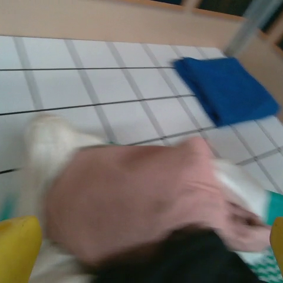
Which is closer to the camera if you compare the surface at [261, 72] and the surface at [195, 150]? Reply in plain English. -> Closer: the surface at [195, 150]
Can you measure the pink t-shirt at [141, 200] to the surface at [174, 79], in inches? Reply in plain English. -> Looks like 17.7 in.
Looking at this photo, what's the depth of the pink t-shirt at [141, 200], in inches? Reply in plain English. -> It's roughly 7.2 in from the lens.
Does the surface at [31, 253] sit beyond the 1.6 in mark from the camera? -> yes
